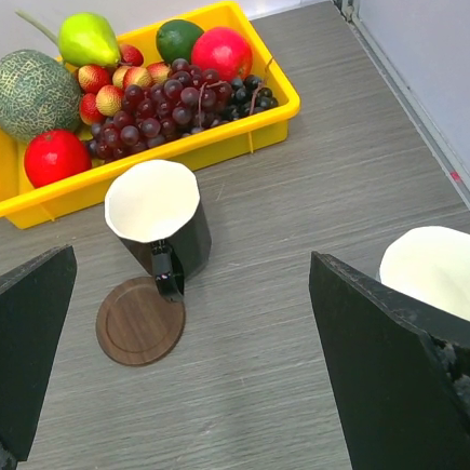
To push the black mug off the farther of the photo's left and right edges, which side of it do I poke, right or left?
Left.
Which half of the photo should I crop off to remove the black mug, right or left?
Left.
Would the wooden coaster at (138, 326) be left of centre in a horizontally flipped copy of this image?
No.
